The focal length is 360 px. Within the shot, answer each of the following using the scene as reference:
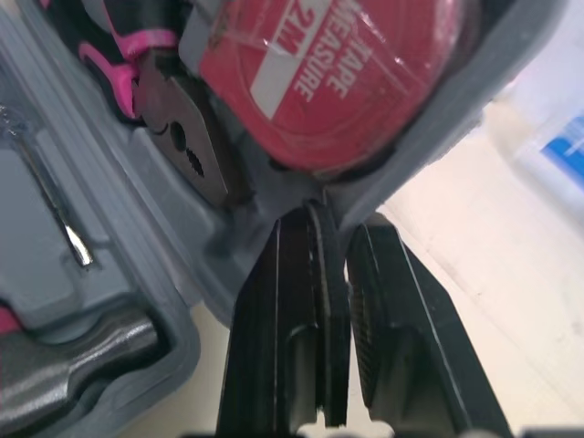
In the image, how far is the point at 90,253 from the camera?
11.4cm

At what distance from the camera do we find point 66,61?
0.473 ft

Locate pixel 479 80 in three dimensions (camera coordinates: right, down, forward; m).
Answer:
(0.030, -0.023, 0.059)

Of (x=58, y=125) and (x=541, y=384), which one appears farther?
(x=541, y=384)

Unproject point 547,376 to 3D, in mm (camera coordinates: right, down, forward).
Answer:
(152, 94, 218)

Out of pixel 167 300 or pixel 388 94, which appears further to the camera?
pixel 167 300

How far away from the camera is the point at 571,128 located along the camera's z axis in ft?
1.03

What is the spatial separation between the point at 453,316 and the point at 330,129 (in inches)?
1.62

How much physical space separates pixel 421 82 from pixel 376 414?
0.199 feet

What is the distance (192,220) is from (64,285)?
4.1 centimetres

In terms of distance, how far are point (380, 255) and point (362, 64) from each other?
35 mm

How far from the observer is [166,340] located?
106 millimetres

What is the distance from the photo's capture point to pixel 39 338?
0.10 meters

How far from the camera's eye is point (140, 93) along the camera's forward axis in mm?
122

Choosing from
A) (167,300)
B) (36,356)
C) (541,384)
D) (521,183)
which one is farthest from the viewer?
(521,183)

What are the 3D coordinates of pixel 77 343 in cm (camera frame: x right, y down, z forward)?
(-5.8, 3.3, 9.6)

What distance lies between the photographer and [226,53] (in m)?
0.09

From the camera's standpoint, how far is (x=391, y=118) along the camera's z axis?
2.56 inches

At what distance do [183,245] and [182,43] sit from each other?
6.3 cm

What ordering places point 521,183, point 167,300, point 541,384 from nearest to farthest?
1. point 167,300
2. point 541,384
3. point 521,183

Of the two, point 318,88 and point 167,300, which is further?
point 167,300

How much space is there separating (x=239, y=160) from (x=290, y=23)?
0.05 metres

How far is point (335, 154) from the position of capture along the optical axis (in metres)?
0.07
